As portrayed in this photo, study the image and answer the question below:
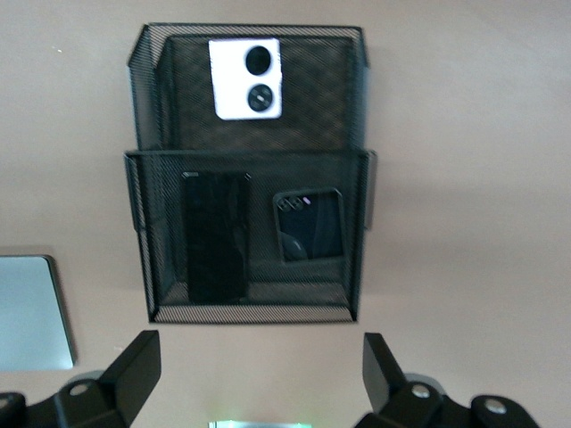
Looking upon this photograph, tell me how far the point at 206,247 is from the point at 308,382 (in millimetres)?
369

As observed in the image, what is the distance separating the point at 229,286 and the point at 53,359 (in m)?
0.42

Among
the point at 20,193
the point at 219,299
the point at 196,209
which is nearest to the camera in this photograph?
the point at 196,209

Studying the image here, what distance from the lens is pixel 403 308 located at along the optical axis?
57.3cm

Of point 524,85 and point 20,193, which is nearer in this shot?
point 524,85

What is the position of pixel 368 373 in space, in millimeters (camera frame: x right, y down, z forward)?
(32, 63, 137)

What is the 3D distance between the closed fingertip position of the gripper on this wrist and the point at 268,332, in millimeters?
444

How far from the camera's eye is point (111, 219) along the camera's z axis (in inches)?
20.64

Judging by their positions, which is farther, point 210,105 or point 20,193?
point 20,193

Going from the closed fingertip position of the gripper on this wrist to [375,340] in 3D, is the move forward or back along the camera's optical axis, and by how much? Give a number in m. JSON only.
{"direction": "back", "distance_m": 0.028}

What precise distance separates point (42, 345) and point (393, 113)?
2.234 ft

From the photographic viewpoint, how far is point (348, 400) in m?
0.63

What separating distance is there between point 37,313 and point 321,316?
0.48 meters

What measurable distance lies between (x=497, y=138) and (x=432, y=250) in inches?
7.39

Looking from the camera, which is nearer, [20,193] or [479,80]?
[479,80]

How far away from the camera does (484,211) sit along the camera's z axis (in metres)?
0.52

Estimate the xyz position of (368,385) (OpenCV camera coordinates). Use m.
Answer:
(0.032, 0.067, 0.136)

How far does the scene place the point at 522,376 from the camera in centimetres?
61.7

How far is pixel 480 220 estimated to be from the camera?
1.735ft

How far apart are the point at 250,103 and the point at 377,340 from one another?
1.086 ft

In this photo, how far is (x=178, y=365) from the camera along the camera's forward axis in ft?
1.98

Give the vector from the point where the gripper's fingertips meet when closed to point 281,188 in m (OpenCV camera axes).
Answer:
(0.004, -0.090, 0.226)

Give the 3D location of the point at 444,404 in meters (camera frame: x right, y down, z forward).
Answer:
(0.047, 0.057, 0.102)

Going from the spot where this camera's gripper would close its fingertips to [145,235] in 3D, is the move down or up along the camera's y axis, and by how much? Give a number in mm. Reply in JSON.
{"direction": "up", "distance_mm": 37}

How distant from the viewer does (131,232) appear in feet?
1.74

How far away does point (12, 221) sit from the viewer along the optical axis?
52.3 cm

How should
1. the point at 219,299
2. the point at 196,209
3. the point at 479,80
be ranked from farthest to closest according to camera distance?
the point at 479,80 → the point at 219,299 → the point at 196,209
